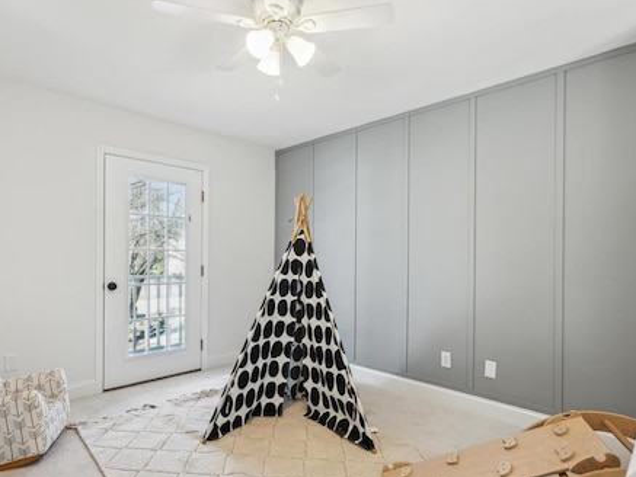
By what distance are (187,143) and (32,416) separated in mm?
2619

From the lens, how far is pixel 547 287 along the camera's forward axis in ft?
8.85

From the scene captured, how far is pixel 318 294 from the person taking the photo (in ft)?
9.10

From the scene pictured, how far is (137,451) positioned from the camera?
2.28 meters

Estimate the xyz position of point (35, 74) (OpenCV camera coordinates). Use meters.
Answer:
(-1.98, -1.14, 2.87)

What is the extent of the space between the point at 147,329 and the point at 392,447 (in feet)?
7.79

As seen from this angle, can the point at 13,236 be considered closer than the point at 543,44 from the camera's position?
No

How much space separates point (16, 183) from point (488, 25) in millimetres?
3293

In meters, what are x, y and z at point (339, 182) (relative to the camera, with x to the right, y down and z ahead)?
(0.21, -0.55, 4.03)

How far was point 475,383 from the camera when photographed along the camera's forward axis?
9.82 feet

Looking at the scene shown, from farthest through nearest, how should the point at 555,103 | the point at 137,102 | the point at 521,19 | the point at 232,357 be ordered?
the point at 232,357
the point at 137,102
the point at 555,103
the point at 521,19

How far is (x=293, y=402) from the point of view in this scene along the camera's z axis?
3.07 meters

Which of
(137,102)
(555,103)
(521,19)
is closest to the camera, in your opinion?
(521,19)

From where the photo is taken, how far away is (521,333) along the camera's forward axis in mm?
2789

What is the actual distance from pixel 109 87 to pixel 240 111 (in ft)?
3.30

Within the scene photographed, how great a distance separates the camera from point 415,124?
3.46m

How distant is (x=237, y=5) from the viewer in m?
2.06

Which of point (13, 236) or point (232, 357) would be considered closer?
point (13, 236)

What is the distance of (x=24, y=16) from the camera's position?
7.20ft

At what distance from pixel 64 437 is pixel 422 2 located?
323 centimetres

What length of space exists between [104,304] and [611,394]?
3724mm

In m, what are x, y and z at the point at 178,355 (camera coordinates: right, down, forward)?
(-1.34, 1.13, 3.80)
